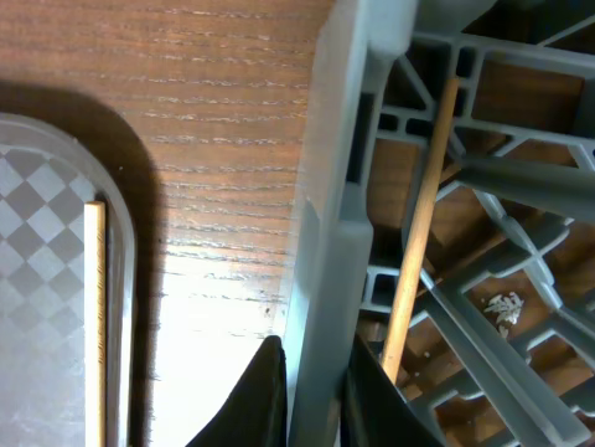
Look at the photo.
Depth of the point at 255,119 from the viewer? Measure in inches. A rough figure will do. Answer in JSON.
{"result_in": 6}
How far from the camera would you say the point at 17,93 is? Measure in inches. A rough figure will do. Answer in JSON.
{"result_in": 6}
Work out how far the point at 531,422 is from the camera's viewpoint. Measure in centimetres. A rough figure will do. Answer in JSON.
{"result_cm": 10}
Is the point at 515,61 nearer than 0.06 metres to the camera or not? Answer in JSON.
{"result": false}
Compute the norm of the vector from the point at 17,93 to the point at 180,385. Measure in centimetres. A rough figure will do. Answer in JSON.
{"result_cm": 14}
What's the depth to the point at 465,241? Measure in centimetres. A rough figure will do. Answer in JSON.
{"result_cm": 17}
